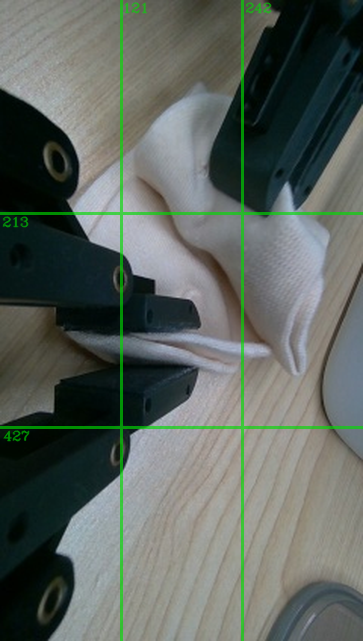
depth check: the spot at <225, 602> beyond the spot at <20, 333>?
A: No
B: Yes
B: Yes
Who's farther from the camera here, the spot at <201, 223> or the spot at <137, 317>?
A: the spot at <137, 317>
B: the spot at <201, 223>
B: the spot at <201, 223>
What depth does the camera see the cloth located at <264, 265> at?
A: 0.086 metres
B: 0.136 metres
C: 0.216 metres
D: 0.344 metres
A: 0.086 metres
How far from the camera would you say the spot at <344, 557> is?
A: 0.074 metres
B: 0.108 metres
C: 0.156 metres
C: 0.156 metres
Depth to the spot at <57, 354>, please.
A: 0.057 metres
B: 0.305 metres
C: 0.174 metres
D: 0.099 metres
D: 0.099 metres
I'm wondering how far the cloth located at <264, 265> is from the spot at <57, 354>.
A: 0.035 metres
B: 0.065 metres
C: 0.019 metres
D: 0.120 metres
B: 0.065 metres
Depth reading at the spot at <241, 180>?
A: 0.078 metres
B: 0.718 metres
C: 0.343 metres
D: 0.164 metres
A: 0.078 metres
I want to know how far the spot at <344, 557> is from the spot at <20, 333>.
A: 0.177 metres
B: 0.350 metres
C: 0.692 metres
A: 0.177 metres
